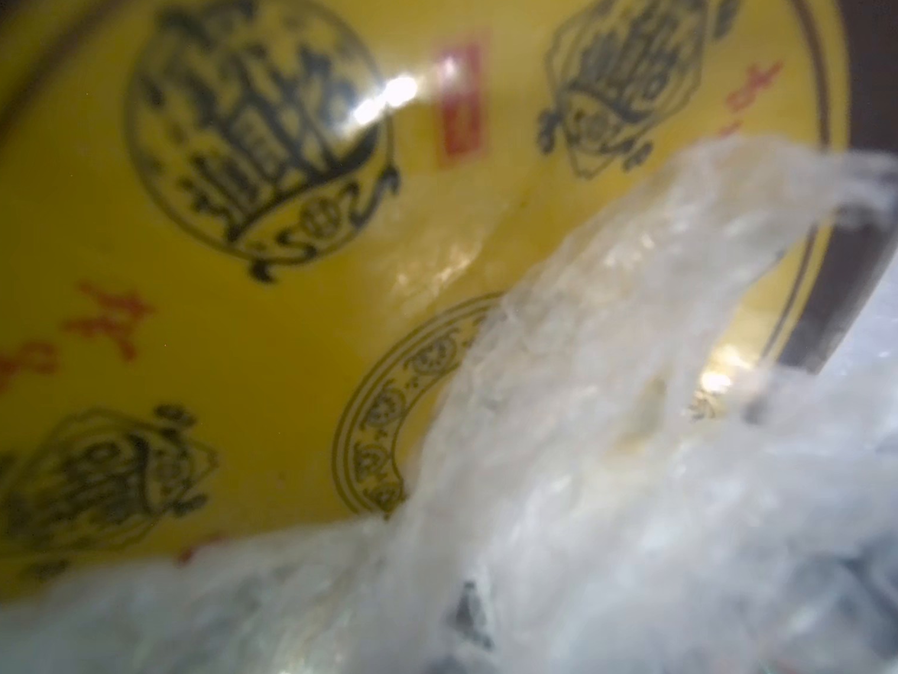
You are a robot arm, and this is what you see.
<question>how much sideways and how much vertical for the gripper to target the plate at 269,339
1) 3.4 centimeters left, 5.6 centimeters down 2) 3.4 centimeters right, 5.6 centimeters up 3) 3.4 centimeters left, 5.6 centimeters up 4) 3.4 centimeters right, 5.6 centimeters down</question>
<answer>3)</answer>
